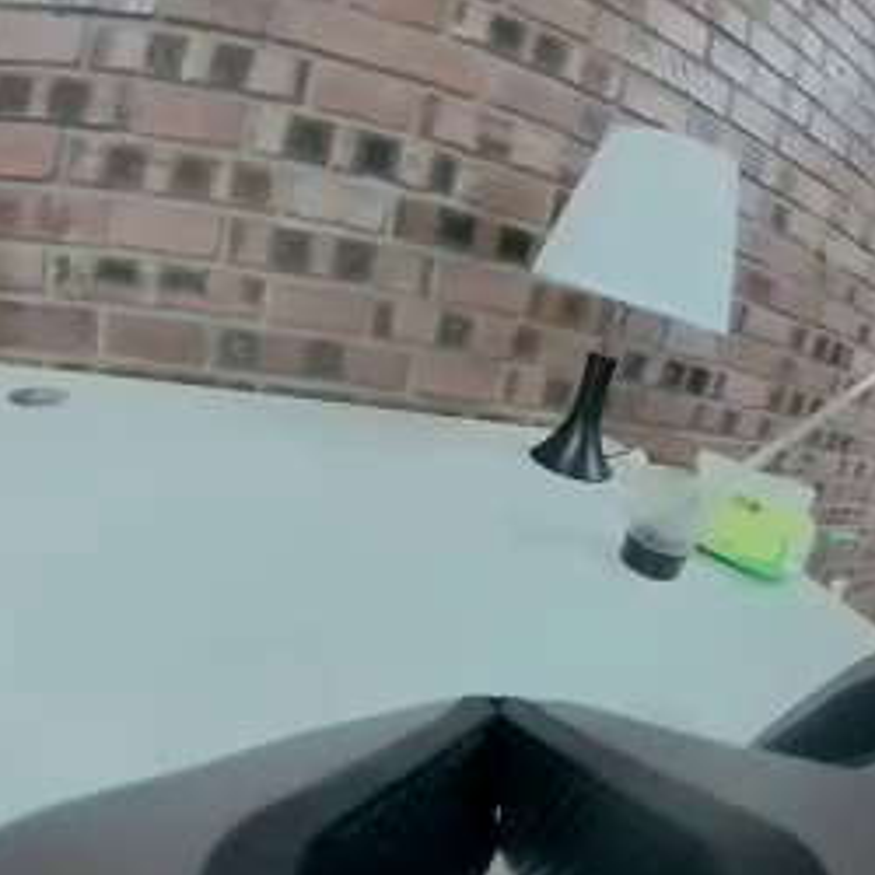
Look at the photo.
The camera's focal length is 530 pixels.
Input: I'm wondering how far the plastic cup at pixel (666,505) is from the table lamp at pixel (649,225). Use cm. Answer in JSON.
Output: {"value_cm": 25.1}
